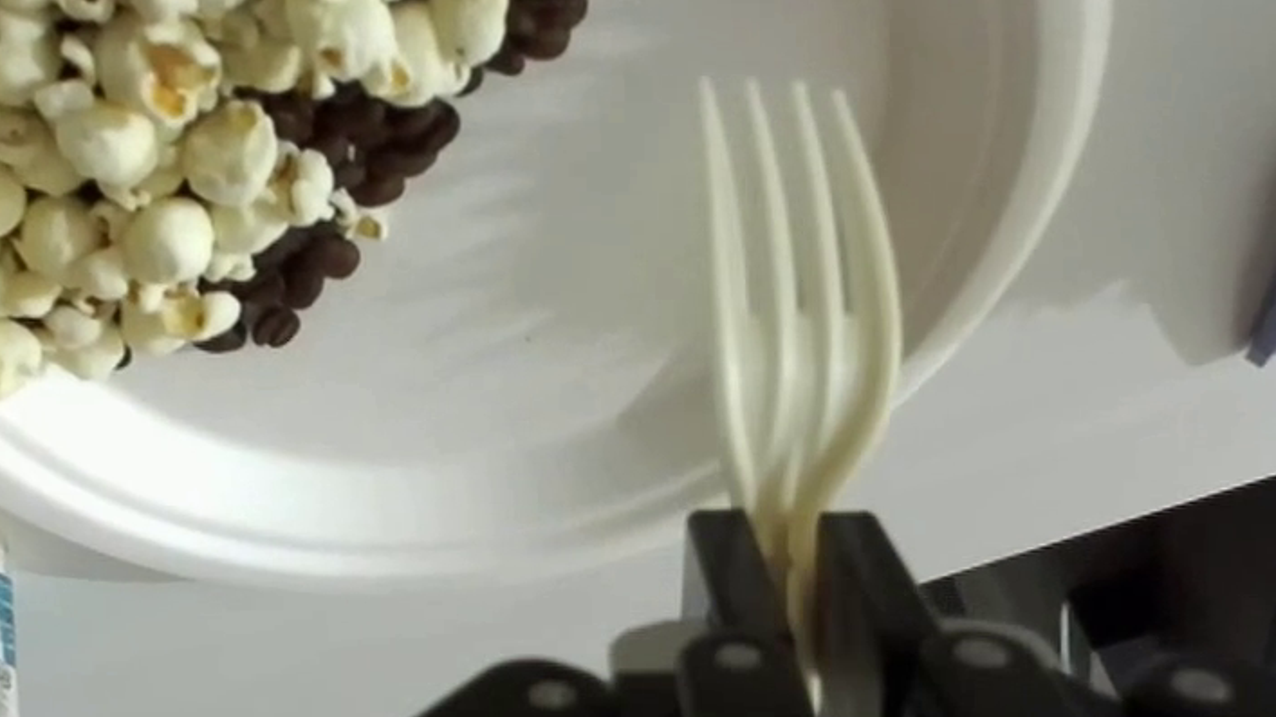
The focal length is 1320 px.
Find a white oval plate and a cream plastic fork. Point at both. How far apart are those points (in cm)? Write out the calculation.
White oval plate: at (466, 439), depth ≈ 29.7 cm
Cream plastic fork: at (804, 259), depth ≈ 17.4 cm
Offset in the image plane ≈ 5.7 cm
Depth offset = 29.7 - 17.4 = 12.3 cm
Total distance = √(offset in the image plane² + depth offset²) = √(5.7² + 12.3²) = 13.6 cm
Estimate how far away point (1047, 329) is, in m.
0.307
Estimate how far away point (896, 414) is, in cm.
32.3
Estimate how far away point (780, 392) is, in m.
0.169
